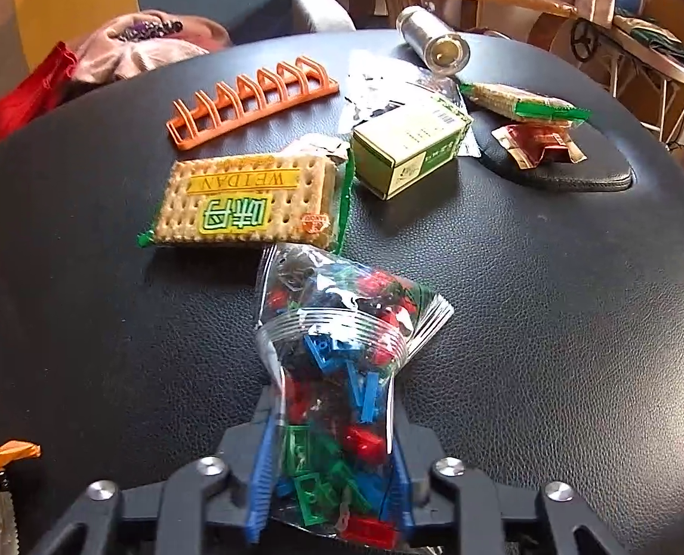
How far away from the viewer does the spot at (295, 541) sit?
The depth of the spot at (295, 541) is 105 mm.
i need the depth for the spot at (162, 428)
The scene depth at the spot at (162, 428) is 130 mm.
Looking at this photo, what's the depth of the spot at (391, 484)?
The distance from the camera to the spot at (391, 484) is 82 mm.
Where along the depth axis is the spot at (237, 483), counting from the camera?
From the viewpoint of this photo, the spot at (237, 483) is 70 mm away.
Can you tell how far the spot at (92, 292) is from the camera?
Along the camera's viewing axis, the spot at (92, 292) is 171 mm out.
